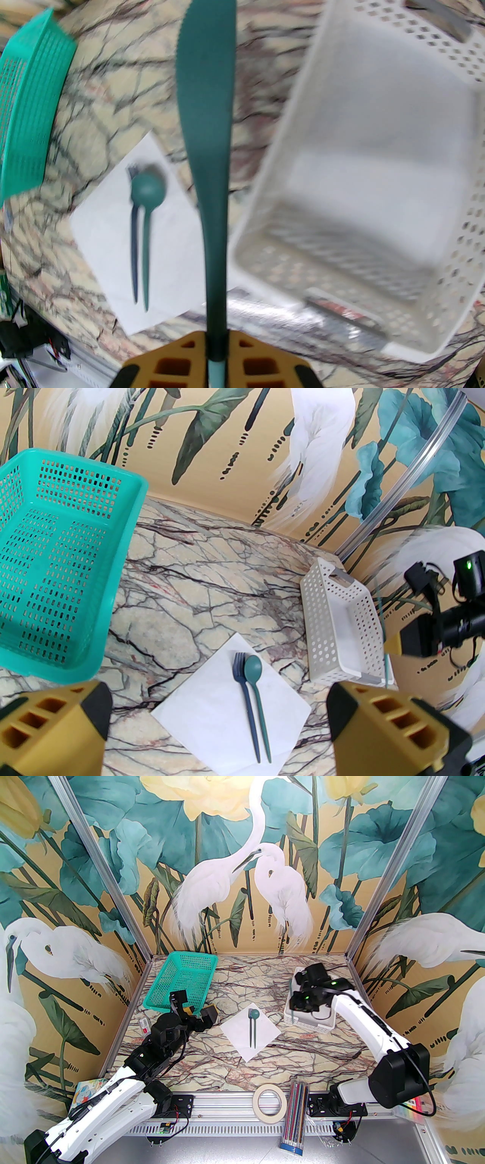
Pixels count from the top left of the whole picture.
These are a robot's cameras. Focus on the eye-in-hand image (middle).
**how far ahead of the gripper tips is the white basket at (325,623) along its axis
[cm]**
28.2 cm

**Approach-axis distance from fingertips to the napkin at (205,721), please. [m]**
0.108 m

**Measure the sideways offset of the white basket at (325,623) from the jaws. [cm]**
21.7 cm right

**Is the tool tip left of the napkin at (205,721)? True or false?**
false

